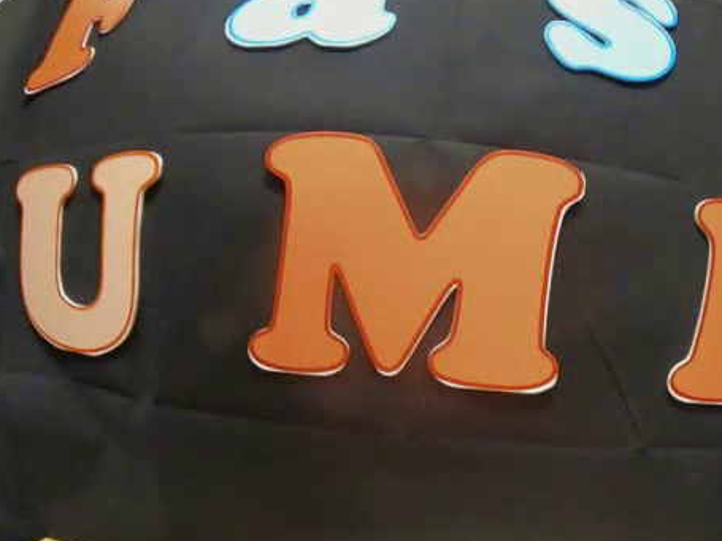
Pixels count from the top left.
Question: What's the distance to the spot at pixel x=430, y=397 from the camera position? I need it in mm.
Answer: 605 mm

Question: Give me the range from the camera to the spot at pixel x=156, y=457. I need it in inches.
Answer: 25.6 in

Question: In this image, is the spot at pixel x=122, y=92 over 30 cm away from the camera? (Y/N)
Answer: Y

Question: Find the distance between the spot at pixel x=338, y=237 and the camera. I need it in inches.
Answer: 24.5 in

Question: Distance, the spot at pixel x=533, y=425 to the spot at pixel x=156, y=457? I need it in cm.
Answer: 53.3 cm

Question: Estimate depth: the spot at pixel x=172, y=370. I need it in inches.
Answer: 25.4 in

